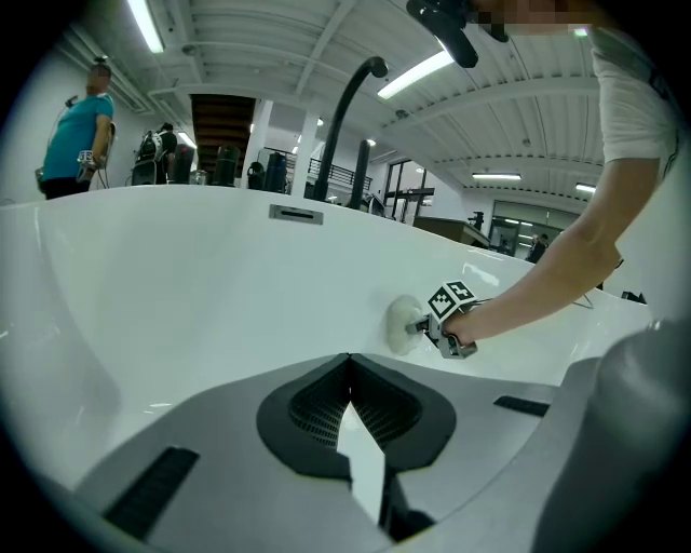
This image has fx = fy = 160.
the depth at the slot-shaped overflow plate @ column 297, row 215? About 31.0cm
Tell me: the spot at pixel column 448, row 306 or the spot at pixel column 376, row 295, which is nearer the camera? The spot at pixel column 448, row 306
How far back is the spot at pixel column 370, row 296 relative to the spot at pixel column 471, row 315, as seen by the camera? About 14.8cm
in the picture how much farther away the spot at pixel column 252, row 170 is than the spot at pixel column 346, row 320 About 115.2cm
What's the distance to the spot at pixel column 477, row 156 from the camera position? About 251.3cm
